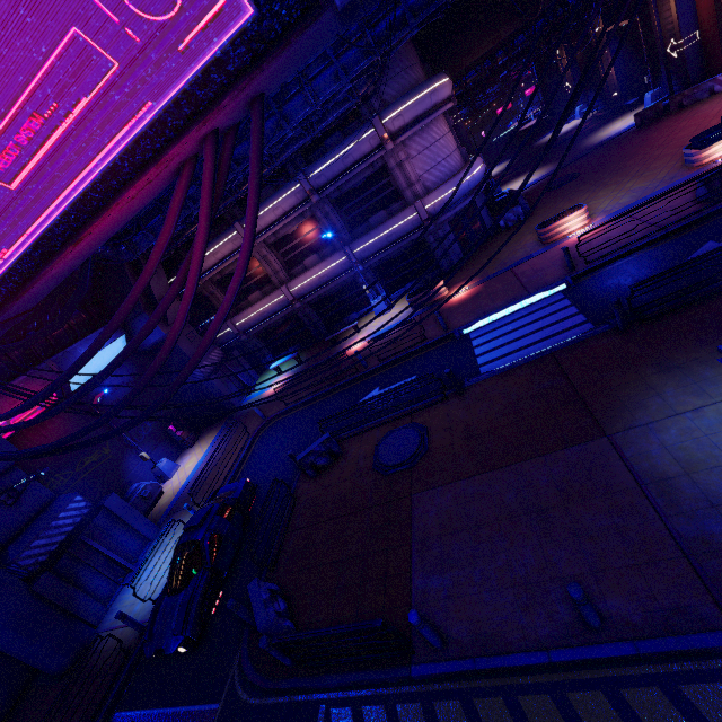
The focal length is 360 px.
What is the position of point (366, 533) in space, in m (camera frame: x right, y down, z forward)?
(0.14, 4.69, 9.85)

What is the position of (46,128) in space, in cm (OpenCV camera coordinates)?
(-223, -166, 257)

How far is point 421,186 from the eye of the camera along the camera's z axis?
20219mm

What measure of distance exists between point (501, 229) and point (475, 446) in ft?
59.3

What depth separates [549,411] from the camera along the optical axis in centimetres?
966

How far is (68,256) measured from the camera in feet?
11.7

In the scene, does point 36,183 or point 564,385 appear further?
point 564,385

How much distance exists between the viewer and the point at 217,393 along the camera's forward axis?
23703 mm

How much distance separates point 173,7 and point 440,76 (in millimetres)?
21594

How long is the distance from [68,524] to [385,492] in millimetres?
13217

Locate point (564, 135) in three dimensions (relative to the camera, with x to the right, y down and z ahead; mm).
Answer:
(19584, -21645, 34719)

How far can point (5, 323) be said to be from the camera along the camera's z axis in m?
4.14

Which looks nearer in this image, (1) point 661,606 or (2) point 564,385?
(1) point 661,606

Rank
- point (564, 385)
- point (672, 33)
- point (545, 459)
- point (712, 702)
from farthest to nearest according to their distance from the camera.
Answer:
point (672, 33), point (564, 385), point (545, 459), point (712, 702)

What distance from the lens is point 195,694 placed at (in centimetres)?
906

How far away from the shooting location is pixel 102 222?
332 centimetres

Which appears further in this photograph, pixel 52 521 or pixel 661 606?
pixel 52 521

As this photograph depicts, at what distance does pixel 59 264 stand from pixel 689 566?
947 centimetres

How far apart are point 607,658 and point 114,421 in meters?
23.6

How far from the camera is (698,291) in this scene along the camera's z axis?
10.1 meters

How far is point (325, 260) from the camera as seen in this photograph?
73.8 ft

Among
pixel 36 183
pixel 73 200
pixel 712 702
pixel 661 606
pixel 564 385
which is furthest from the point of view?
pixel 564 385

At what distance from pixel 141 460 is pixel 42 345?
7.94 meters
